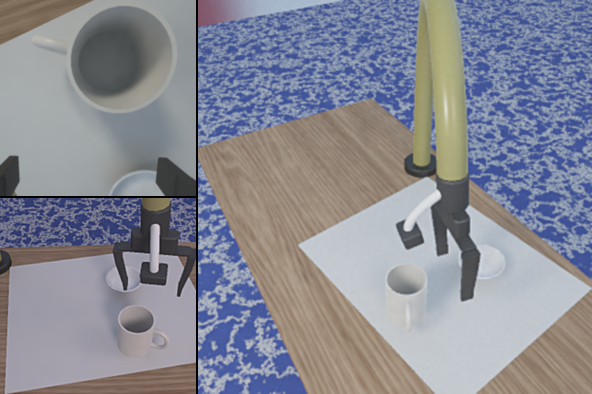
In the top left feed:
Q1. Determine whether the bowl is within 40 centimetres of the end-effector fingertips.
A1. yep

